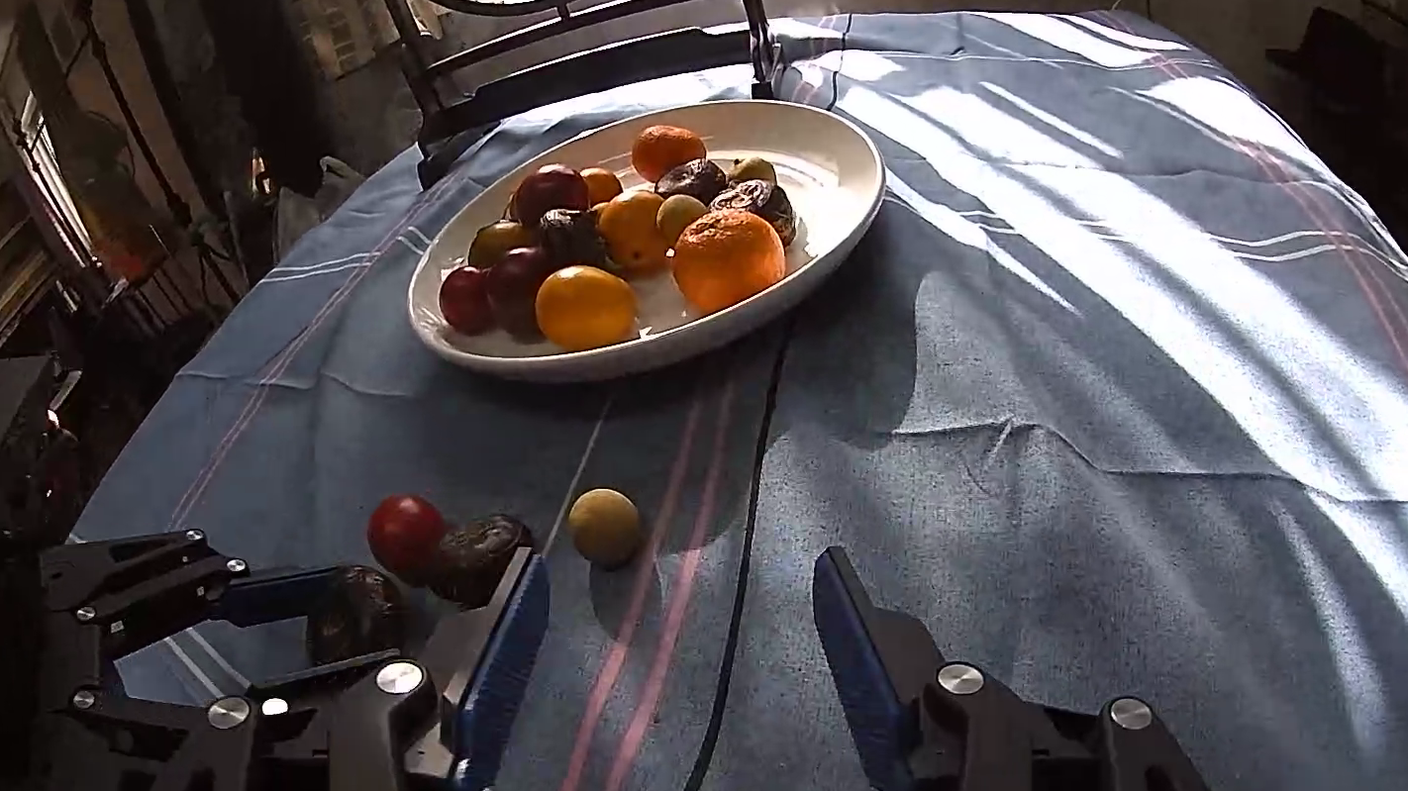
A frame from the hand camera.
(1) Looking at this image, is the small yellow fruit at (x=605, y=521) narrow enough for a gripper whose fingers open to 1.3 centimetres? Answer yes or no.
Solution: No.
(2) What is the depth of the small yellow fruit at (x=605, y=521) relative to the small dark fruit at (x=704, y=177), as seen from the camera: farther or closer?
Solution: Closer.
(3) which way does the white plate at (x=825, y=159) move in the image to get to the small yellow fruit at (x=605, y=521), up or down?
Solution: Down.
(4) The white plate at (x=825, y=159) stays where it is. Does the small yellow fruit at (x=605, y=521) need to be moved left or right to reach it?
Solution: Right.
